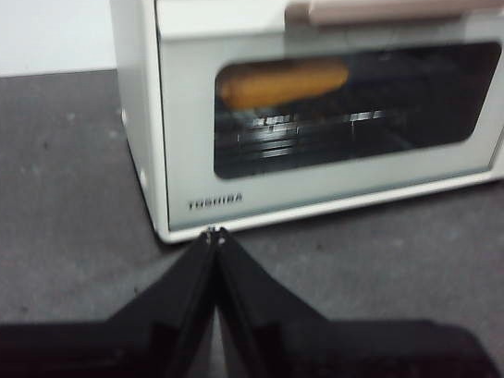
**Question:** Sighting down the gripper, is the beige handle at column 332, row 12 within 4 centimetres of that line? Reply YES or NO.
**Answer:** NO

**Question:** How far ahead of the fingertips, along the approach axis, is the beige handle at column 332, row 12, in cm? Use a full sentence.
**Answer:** The approach-axis offset between the TCP and the beige handle at column 332, row 12 is 13.9 centimetres.

